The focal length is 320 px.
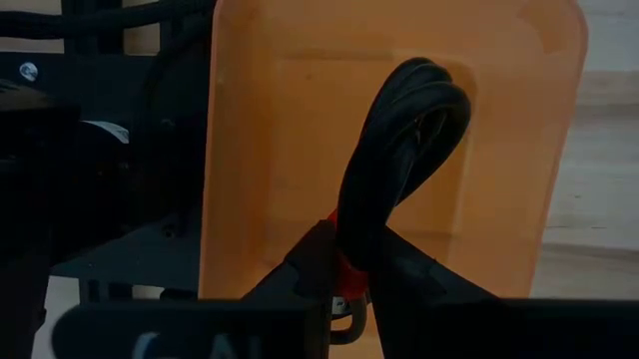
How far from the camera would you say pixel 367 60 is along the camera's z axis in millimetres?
177

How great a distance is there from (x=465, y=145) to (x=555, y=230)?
7.4 centimetres

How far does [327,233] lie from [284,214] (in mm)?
105

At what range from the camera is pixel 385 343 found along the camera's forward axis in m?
0.081

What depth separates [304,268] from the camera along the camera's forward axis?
7.0cm

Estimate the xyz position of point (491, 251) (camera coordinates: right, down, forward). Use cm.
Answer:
(10.0, 4.1, 18.9)

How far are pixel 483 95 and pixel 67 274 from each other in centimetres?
26.1

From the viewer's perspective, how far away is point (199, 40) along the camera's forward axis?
16.1cm

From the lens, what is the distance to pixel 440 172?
18.3 centimetres

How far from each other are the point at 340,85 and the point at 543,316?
0.161 meters

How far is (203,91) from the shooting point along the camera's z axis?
0.164m

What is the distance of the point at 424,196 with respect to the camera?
0.186m

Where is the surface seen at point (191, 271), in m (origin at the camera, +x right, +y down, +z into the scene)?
(-0.074, 0.051, 0.183)

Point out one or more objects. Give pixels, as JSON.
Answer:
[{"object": "red tie", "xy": [400, 150]}]

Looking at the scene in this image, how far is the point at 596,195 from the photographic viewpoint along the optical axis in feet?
0.591
